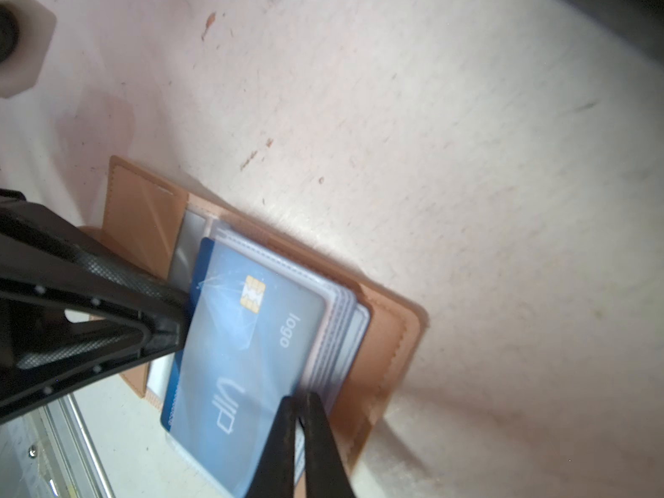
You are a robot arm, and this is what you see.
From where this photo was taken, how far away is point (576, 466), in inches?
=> 3.0 in
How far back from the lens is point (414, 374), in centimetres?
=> 9.0 cm
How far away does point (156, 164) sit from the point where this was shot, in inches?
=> 5.0 in
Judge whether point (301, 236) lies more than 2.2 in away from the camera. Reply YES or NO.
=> YES
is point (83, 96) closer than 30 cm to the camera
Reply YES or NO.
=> YES
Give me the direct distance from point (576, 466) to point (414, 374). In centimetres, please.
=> 4.0 cm
